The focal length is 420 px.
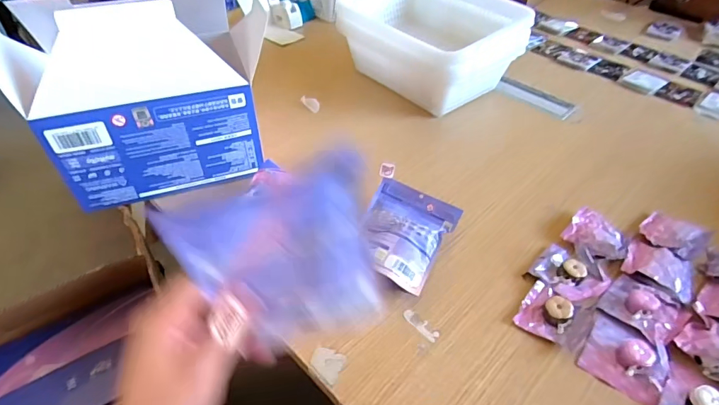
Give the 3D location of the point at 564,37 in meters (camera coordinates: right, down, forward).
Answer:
(0.591, -0.475, 1.214)

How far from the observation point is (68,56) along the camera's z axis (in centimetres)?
52.4

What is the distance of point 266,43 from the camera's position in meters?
1.101

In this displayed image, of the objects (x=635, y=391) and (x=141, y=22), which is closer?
(x=635, y=391)

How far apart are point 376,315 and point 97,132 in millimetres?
480

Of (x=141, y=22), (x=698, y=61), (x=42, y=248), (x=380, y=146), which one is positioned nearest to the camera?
(x=141, y=22)

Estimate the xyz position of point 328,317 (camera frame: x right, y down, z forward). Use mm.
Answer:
(-25, 92, 335)

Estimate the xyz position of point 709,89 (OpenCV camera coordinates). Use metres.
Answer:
(0.838, -0.270, 1.007)

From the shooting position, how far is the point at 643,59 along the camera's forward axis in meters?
1.113

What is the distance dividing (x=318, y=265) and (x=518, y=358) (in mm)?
321

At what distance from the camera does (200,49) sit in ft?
1.881

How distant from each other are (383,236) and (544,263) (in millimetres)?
231

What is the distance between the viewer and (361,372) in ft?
1.604

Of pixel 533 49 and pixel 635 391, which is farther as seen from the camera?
pixel 533 49

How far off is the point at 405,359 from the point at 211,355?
0.266m

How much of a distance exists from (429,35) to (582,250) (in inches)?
26.54

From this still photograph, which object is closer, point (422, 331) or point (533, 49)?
point (422, 331)

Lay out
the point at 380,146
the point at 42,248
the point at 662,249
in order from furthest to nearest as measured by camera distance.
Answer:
the point at 42,248 → the point at 380,146 → the point at 662,249

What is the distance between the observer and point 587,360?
500 mm

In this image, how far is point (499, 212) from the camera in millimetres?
689

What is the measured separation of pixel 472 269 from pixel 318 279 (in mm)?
338

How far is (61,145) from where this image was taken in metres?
0.571

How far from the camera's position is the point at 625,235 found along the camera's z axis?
635 millimetres
